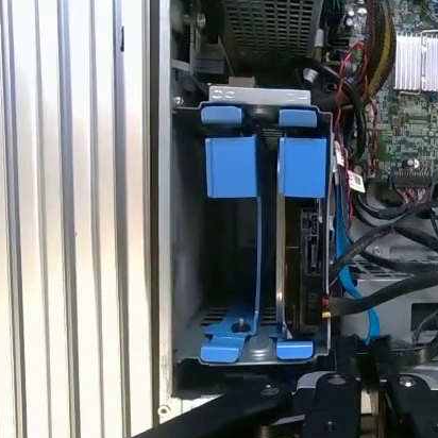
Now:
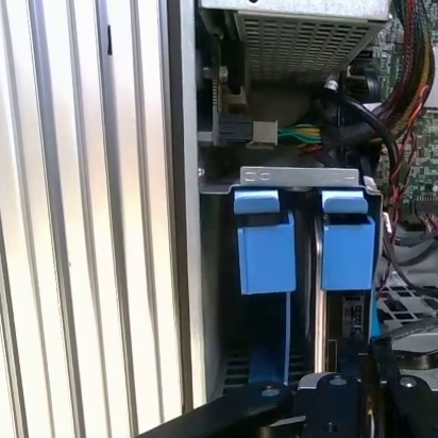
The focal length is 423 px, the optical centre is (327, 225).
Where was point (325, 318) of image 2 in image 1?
[285, 229]
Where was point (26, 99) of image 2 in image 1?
[48, 82]
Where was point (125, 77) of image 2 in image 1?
[134, 65]
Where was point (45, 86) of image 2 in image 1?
[65, 72]
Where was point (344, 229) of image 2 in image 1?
[299, 142]
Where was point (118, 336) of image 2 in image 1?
[115, 300]
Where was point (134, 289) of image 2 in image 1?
[132, 255]
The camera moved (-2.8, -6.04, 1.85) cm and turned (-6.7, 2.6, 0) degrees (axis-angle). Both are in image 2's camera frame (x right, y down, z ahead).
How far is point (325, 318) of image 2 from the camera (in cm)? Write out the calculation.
Match in image 1: (285, 229)
Lens distortion: small
Corrected for the turn = (285, 229) rotated by (6.7, -2.6, 0) degrees = (265, 179)
Disparity in y = 179 - 318 = -139 px
Pixels from centre = 179 - 225 = -46 px
Depth = (focal length · move down - pixels from centre · move ahead) / disparity = (423 · (-6.04) - (-46) · 1.85) / (-139) = (-2554.92 - (-85.1)) / (-139) = -2469.82 / (-139) = 17.8 cm
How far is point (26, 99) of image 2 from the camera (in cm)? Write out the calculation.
Match in image 1: (48, 82)
Lens distortion: too large to triangulate
Depth by eye ≈ 26.7 cm
